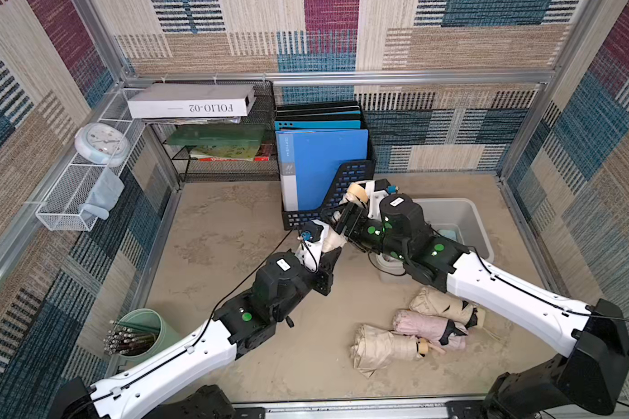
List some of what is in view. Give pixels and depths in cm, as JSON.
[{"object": "beige umbrella front", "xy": [372, 348], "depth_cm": 79.6}, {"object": "blue clip file folder", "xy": [310, 161], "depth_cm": 94.2}, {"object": "white folio box", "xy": [159, 98], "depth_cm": 82.3}, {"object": "red book", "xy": [264, 154], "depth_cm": 103.8}, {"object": "beige umbrella", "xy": [427, 299], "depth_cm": 87.5}, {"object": "black wire shelf", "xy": [203, 149], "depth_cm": 102.6}]
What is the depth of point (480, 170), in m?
1.26
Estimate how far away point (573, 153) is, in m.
0.93
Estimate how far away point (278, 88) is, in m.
1.00
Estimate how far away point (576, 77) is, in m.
0.91
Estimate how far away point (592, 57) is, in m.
0.86
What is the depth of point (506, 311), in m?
0.49
